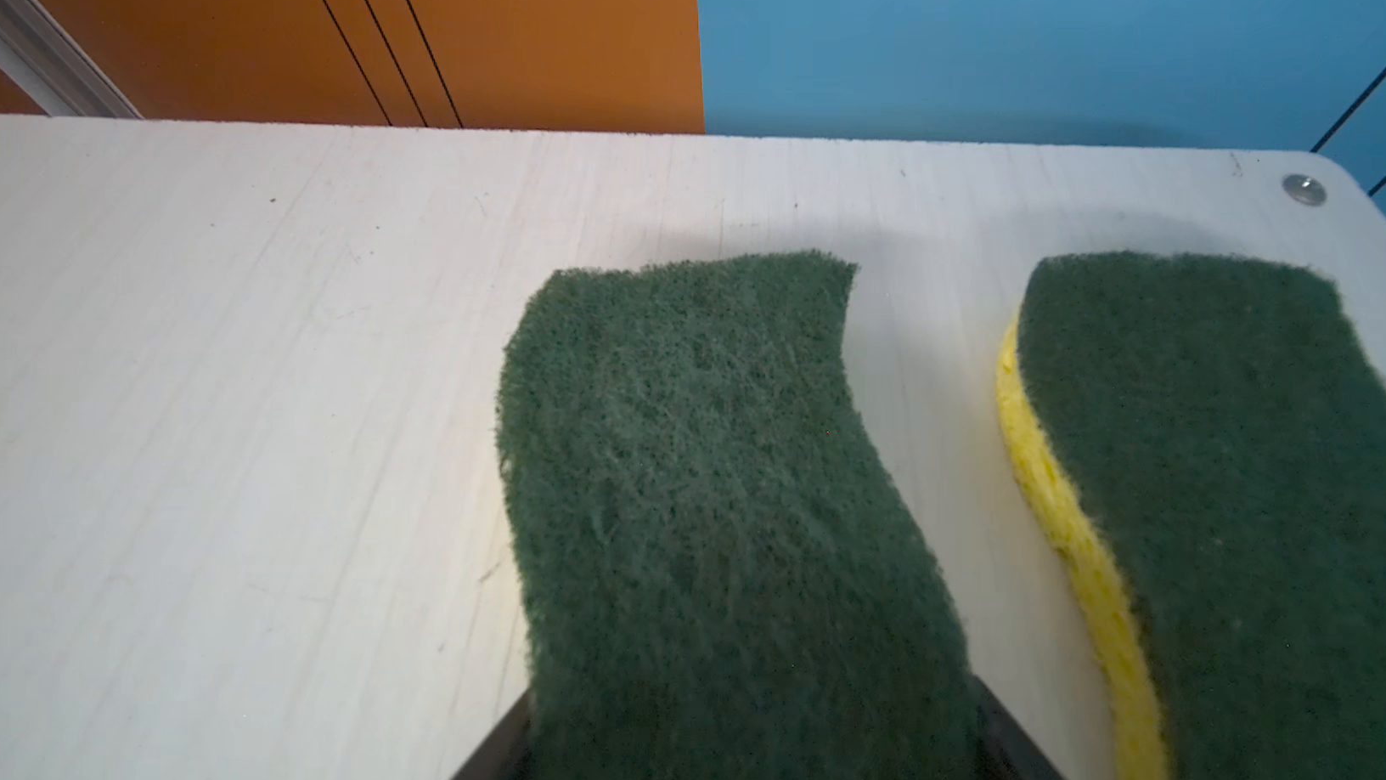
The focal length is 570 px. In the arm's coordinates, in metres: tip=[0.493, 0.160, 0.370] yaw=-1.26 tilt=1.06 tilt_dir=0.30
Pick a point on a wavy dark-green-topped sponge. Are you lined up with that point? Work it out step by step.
Wavy dark-green-topped sponge: at (705, 501)
Spot straight below the gripper: (758, 712)
Offset right in the image ≈ -0.009 m
Offset up in the image ≈ 0.026 m
Image right, in the arm's axes = (cos(yaw), sin(yaw)) = (cos(-1.26), sin(-1.26)) = (0.306, -0.952)
Image up, in the arm's axes = (-sin(yaw), cos(yaw)) = (0.952, 0.306)
Move = offset right × image right + offset up × image up = -0.009 × (0.306, -0.952) + 0.026 × (0.952, 0.306) = (0.022, 0.017) m
New position = tip + move = (0.493, 0.160) + (0.022, 0.017) = (0.515, 0.177) m
Distance to move = √(0.022² + 0.017²) = 0.028 m
Lined up (within 0.02 m)? 0.028 ≥ 0.02, so no
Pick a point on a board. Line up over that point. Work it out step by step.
Board: at (233, 415)
Spot straight below the gripper: (758, 712)
Offset right in the image ≈ -0.118 m
Offset up in the image ≈ 0.055 m
Image right, in the arm's axes = (cos(yaw), sin(yaw)) = (cos(-1.26), sin(-1.26)) = (0.306, -0.952)
Image up, in the arm's axes = (-sin(yaw), cos(yaw)) = (0.952, 0.306)
Move = offset right × image right + offset up × image up = -0.118 × (0.306, -0.952) + 0.055 × (0.952, 0.306) = (0.016, 0.129) m
New position = tip + move = (0.493, 0.160) + (0.016, 0.129) = (0.509, 0.289) m
Distance to move = √(0.016² + 0.129²) = 0.130 m
Lined up before moving (within 0.02 m)? 0.130 ≥ 0.02, so no
